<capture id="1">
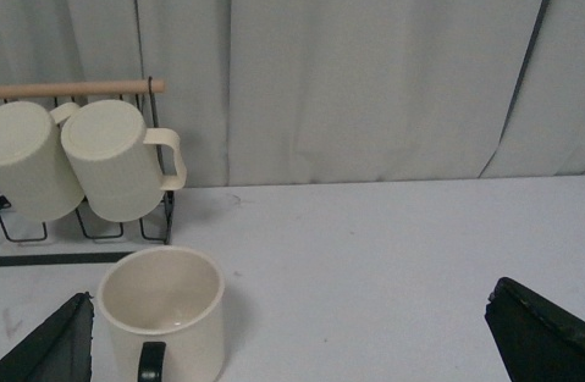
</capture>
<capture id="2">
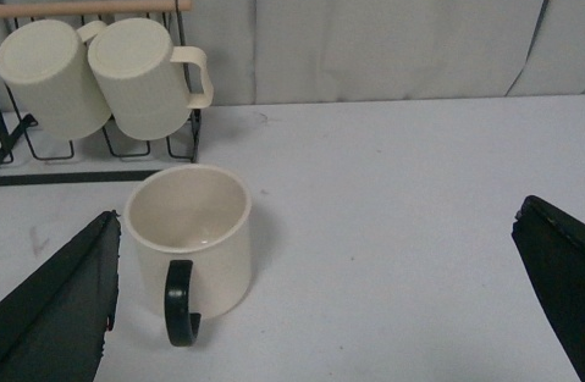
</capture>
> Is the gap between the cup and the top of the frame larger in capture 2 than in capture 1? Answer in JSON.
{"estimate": "no"}
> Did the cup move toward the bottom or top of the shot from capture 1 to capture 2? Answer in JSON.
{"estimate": "top"}
